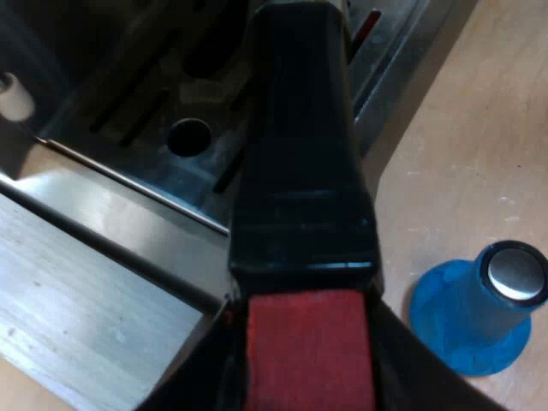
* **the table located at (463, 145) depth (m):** 0.272
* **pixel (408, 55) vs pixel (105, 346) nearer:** pixel (105, 346)
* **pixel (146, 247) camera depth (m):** 0.203
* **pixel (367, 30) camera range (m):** 0.239
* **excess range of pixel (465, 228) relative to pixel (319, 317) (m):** 0.168
